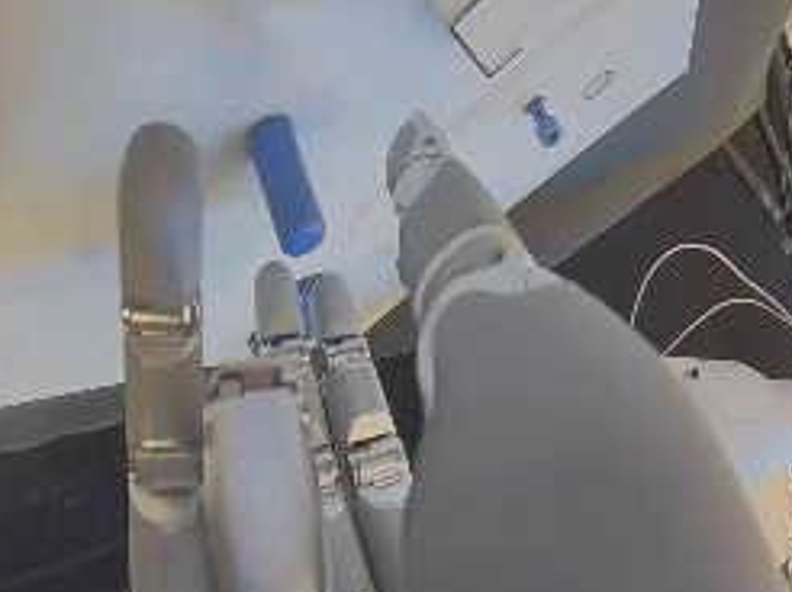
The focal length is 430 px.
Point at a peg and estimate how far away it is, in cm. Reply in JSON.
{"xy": [288, 185], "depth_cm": 12.8}
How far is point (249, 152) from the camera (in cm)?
15.3
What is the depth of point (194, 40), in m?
0.10
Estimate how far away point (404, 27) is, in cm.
14.2
